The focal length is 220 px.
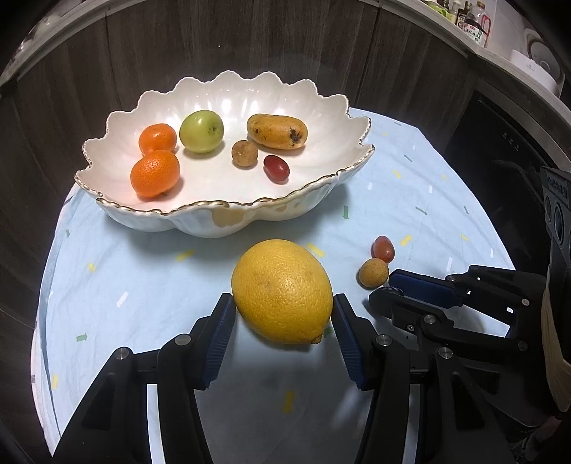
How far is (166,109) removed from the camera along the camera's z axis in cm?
22.2

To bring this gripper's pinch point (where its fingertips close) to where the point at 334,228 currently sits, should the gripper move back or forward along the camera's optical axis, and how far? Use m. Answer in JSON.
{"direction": "forward", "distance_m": 0.054}

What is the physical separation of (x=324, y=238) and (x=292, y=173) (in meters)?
0.077

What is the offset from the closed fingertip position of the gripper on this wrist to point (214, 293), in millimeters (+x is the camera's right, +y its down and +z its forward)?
(-47, -1, 12)

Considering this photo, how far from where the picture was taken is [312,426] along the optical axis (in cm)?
9.7

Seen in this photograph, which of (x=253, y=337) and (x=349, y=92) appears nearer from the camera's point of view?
(x=253, y=337)

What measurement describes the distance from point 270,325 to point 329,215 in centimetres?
12.2

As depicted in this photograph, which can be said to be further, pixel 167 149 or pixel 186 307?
pixel 167 149

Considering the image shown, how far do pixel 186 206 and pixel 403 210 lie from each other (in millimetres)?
207

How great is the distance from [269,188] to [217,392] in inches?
6.57

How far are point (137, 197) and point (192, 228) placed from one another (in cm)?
10.4

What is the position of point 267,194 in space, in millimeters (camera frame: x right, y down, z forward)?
(-14, -43, 190)

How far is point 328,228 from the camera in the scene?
183 mm

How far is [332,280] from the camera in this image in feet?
0.516

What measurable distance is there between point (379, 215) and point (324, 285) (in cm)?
12.7

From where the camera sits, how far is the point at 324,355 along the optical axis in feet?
0.412

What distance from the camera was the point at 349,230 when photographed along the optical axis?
18.5 cm

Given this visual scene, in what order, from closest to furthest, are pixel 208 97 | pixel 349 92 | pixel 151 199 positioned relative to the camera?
pixel 151 199 → pixel 208 97 → pixel 349 92

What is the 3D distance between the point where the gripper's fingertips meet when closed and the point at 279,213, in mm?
53

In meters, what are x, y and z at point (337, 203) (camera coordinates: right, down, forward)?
(0.051, -0.038, 0.201)

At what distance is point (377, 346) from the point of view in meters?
0.071

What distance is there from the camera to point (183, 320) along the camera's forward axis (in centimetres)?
12.9

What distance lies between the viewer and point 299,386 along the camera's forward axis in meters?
0.113

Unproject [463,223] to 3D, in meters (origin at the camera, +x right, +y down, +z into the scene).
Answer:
(0.226, -0.025, 0.204)

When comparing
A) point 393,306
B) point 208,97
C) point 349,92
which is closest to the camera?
point 393,306

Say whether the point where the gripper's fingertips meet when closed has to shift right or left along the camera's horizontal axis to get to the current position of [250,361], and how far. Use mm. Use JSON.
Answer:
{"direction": "left", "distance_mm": 20}

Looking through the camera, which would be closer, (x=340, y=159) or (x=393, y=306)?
(x=393, y=306)
